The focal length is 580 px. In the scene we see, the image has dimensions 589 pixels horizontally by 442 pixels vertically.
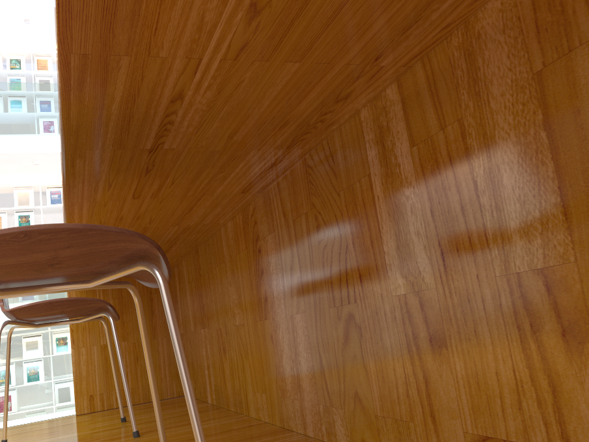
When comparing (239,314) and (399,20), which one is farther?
(239,314)

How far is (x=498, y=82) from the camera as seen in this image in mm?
640

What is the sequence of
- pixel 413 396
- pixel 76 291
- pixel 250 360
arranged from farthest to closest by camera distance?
1. pixel 76 291
2. pixel 250 360
3. pixel 413 396

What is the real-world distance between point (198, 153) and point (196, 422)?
49 centimetres

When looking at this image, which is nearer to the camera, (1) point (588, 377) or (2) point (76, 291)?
(1) point (588, 377)

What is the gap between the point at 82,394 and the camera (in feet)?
7.77

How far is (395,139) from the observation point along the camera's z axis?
84 cm

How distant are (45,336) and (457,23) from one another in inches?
88.3

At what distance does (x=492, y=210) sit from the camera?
26.1 inches

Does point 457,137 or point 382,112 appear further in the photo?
point 382,112

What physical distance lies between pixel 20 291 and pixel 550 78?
74cm

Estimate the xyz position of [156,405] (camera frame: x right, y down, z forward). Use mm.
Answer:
(-248, 332, 1042)

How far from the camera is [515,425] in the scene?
65 cm

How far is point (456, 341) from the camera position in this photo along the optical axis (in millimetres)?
741

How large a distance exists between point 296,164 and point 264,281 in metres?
0.37

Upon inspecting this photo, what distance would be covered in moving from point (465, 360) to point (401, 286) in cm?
16

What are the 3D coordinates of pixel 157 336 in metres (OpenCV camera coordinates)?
(-0.60, 0.50, 2.52)

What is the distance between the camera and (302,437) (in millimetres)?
1229

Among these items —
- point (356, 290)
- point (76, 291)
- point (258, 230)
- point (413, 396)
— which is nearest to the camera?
point (413, 396)

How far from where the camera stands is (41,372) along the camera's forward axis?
2.38 meters

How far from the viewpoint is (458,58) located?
699 millimetres

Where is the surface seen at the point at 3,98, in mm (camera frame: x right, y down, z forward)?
(-3654, -1537, 7235)

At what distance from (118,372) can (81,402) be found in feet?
0.60
